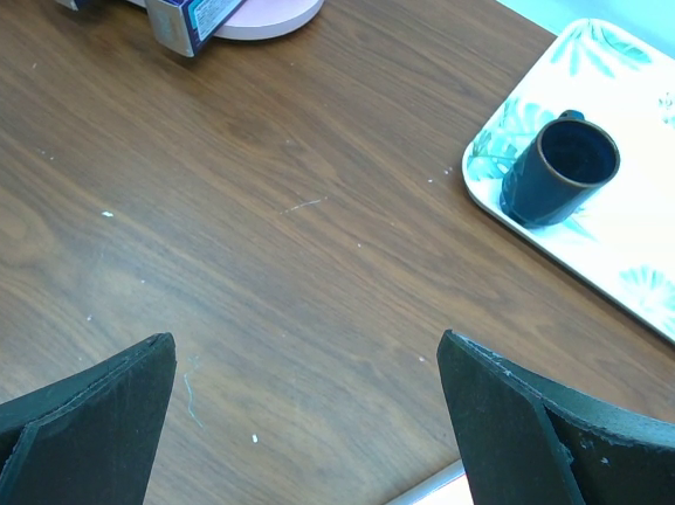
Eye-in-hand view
* **the cup aperture needed (cm):** 6
